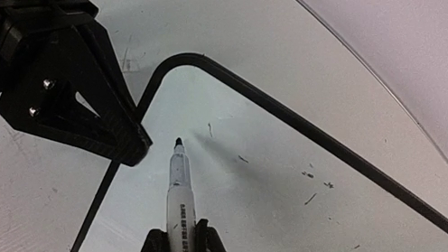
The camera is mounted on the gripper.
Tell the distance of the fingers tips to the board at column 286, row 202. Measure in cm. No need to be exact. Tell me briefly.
Right now, the board at column 286, row 202 is 7 centimetres from the gripper tips.
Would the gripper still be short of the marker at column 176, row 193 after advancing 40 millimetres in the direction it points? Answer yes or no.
No
